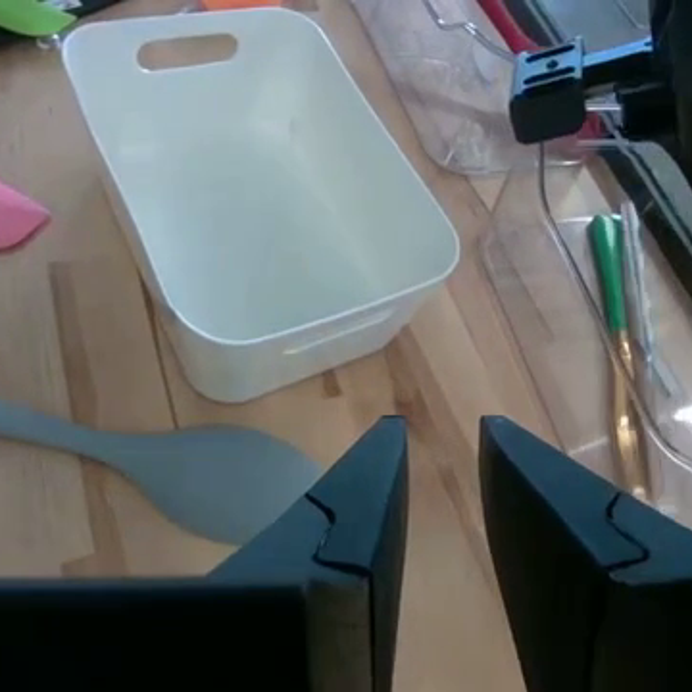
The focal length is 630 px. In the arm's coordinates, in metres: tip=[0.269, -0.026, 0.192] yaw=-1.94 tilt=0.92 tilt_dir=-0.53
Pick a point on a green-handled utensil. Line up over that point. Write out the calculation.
Green-handled utensil: at (610, 270)
Where the gripper would land: (321, 611)
Error right in the picture ~ 0.182 m
Error up in the picture ~ 0.224 m
Picture right, in the arm's axes = (cos(yaw), sin(yaw)) = (cos(-1.94), sin(-1.94)) = (-0.361, -0.933)
Picture up, in the arm's axes = (-sin(yaw), cos(yaw)) = (0.933, -0.361)
Move = error right * picture right + error up * picture up = 0.182 * (-0.361, -0.933) + 0.224 * (0.933, -0.361) = (0.143, -0.251) m
Target = tip + move = (0.269, -0.026) + (0.143, -0.251) = (0.412, -0.277) m
Length of the move = sqrt(0.143**2 + (-0.251)**2) = 0.289 m
Lined up before the move (within 0.02 m)? 0.289 >= 0.02, so no
